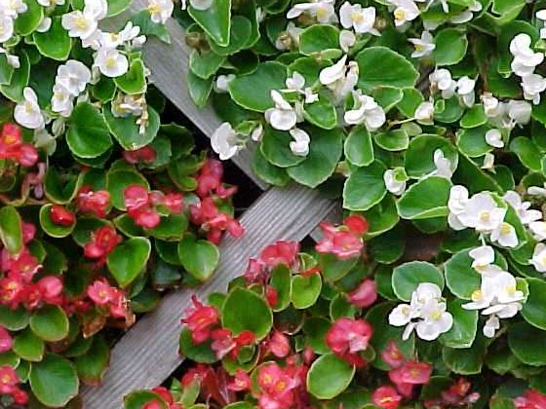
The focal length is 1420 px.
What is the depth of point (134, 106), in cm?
141.6
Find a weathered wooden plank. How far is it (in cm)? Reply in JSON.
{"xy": [164, 322], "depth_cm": 149.2}
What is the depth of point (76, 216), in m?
1.452
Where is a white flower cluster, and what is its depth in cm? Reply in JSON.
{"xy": [493, 290], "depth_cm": 135.2}
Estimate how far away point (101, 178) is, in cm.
146.3
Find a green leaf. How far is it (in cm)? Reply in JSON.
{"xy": [384, 69], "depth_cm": 145.3}
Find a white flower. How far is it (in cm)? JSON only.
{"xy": [365, 112], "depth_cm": 142.2}
